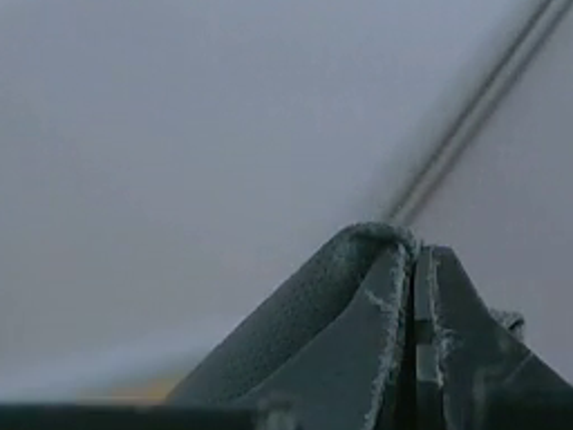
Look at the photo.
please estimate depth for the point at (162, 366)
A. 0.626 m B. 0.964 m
B. 0.964 m

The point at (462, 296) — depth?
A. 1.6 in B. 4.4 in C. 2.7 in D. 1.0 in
B. 4.4 in

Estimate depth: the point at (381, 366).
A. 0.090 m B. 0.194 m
A. 0.090 m

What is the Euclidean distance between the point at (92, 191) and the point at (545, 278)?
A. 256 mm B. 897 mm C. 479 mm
C. 479 mm

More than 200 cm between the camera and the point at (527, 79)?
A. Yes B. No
B. No

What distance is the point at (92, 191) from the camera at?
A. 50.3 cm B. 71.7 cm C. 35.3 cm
B. 71.7 cm

